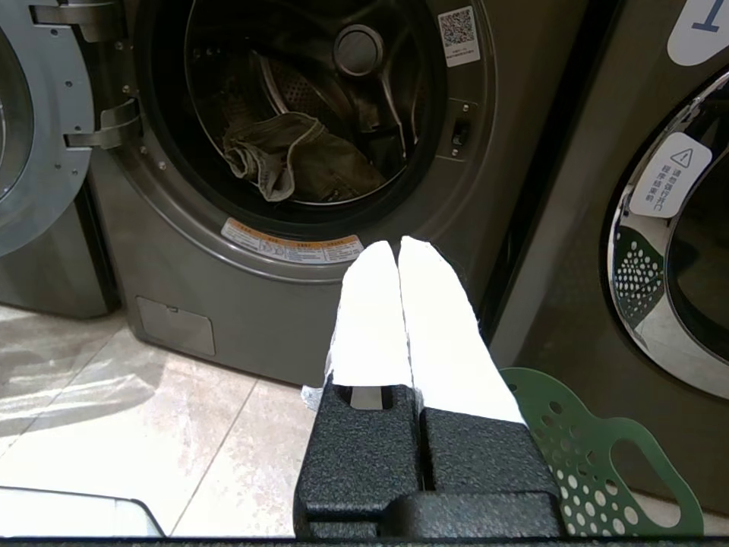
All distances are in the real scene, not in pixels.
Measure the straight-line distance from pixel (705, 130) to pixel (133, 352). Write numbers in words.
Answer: one hundred three centimetres
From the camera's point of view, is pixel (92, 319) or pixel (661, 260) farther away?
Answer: pixel (92, 319)
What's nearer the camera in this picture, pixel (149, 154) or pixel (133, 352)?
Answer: pixel (149, 154)
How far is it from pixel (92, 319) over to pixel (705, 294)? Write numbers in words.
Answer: one hundred twelve centimetres
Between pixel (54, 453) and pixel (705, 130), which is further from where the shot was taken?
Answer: pixel (54, 453)
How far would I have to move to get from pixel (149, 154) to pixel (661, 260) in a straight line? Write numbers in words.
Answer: seventy-four centimetres
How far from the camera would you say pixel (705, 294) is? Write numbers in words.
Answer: sixty-three centimetres
